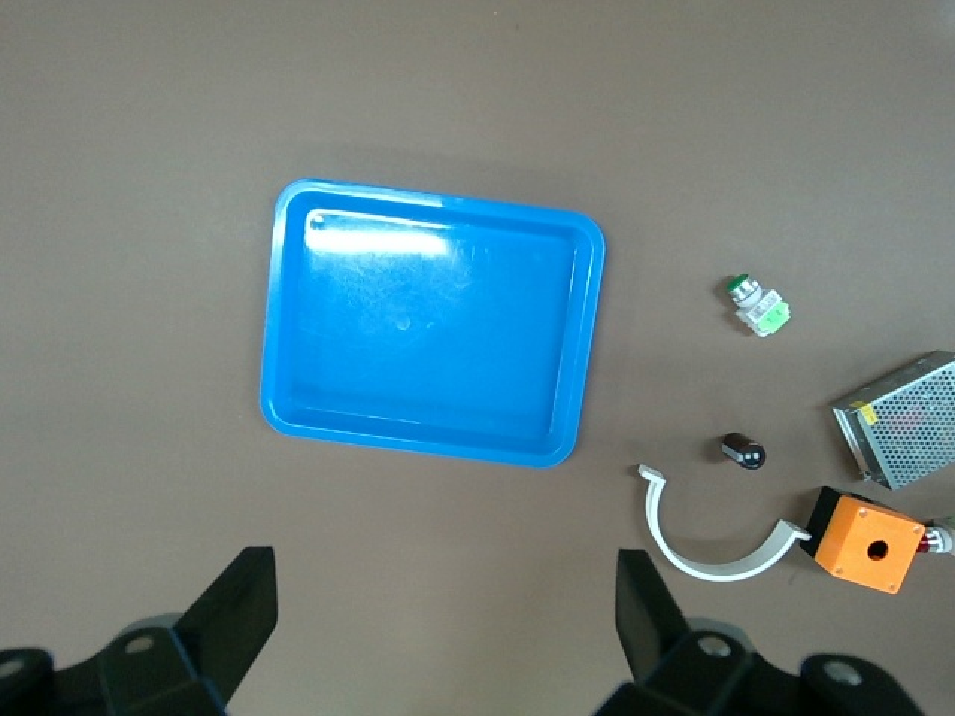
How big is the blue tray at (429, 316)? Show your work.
True span ≈ 33.0 cm
Edge pixels: (268, 303), (589, 344)
Span in the image = √((589 − 268)² + (344 − 303)²) = 324 px
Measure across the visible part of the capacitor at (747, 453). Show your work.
True span ≈ 4.7 cm
Edge pixels: (722, 439), (763, 462)
Span in the image = √((763 − 722)² + (462 − 439)²) = 47 px
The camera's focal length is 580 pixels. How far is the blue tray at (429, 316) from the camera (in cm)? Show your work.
Depth = focal length × true span / span in the image = 580 × 33.0 / 324 = 59.1 cm
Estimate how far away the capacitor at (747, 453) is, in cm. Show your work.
Depth = focal length × true span / span in the image = 580 × 4.7 / 47 = 58.0 cm
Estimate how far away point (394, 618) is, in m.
0.661
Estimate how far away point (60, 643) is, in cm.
67.0
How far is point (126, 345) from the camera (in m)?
0.621
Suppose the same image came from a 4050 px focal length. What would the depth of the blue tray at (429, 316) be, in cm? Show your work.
Depth = focal length × true span / span in the image = 4050 × 33.0 / 324 = 412.5 cm
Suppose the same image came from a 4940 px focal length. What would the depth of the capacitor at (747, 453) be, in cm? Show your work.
Depth = focal length × true span / span in the image = 4940 × 4.7 / 47 = 494.0 cm
